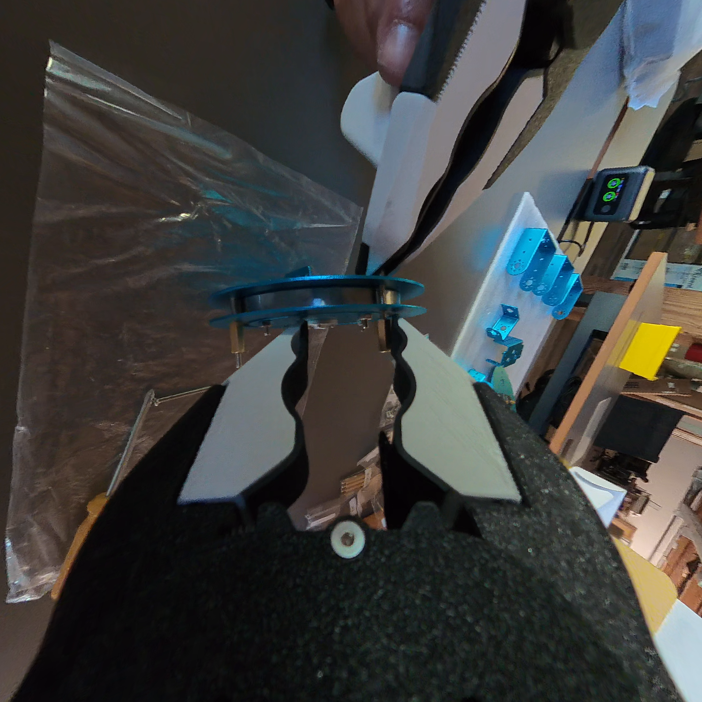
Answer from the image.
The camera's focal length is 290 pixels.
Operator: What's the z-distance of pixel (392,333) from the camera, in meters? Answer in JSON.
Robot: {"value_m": 0.130}
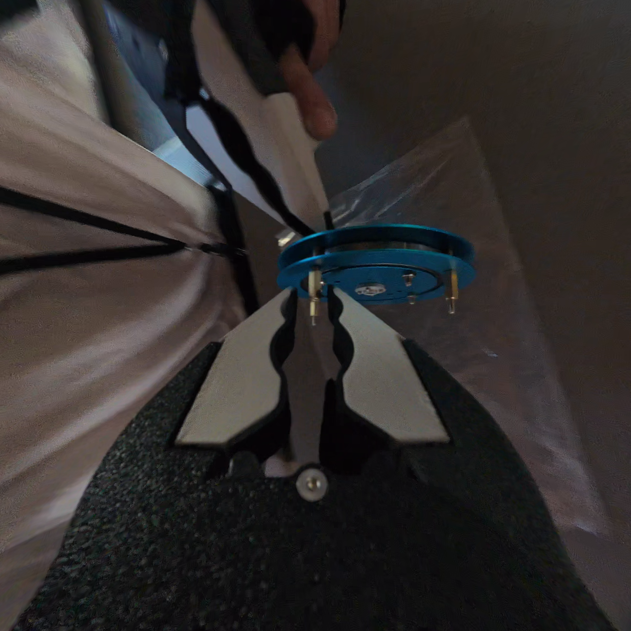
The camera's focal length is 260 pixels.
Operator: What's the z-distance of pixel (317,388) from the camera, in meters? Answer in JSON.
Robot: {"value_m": 0.278}
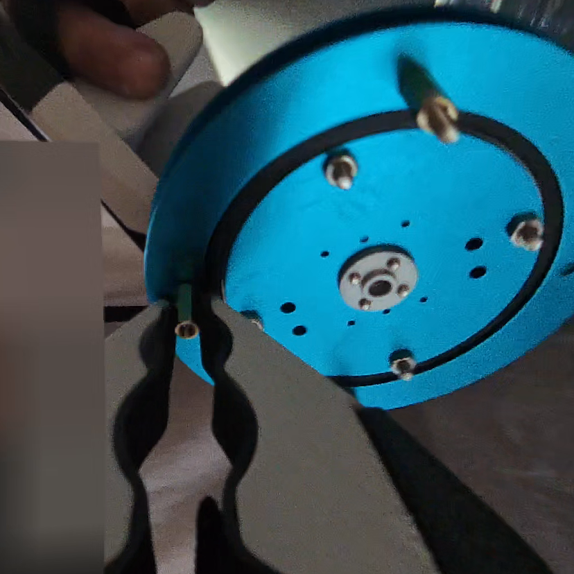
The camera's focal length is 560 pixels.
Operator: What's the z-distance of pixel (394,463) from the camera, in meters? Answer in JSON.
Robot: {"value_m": 0.086}
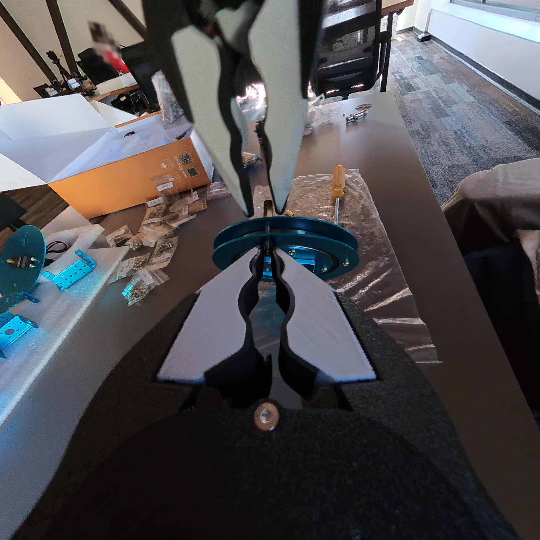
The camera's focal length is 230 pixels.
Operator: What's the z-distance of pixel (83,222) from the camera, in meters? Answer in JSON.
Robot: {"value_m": 0.480}
